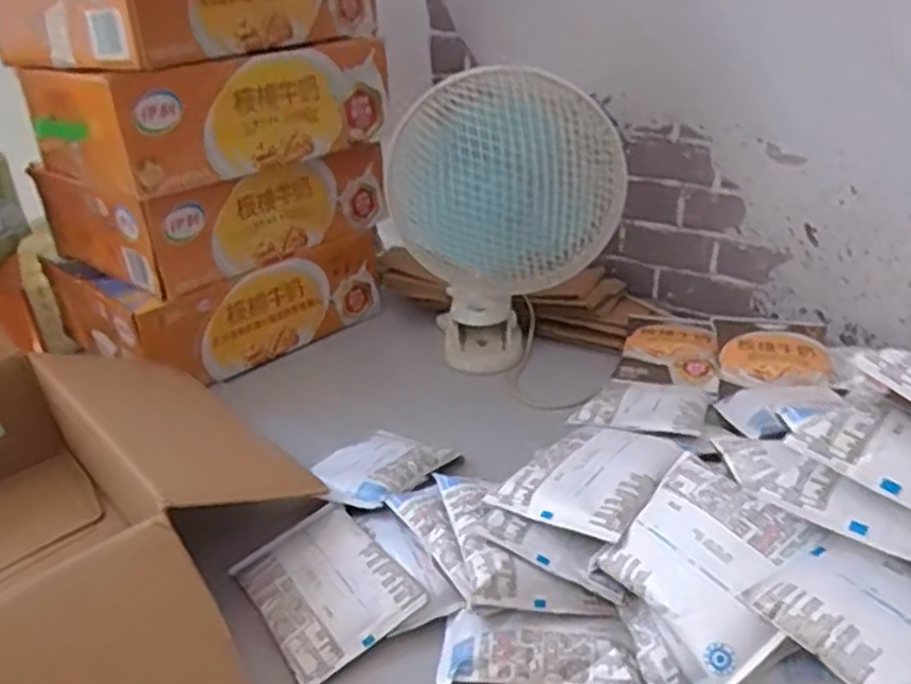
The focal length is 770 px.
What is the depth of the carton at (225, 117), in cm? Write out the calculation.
Edge pixels: (34, 136), (387, 103)
Actual size: about 38.0 cm
Apparent size = sqrt((387 - 34)^2 + (136 - 103)^2) = 355 px
Depth = focal length * actual size / apparent size = 770 * 38.0 / 355 = 82.4 cm
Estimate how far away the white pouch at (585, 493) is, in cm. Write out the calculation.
Edge pixels: (486, 500), (683, 452)
Actual size: about 13.9 cm
Apparent size = sqrt((683 - 486)^2 + (500 - 452)^2) = 203 px
Depth = focal length * actual size / apparent size = 770 * 13.9 / 203 = 52.7 cm
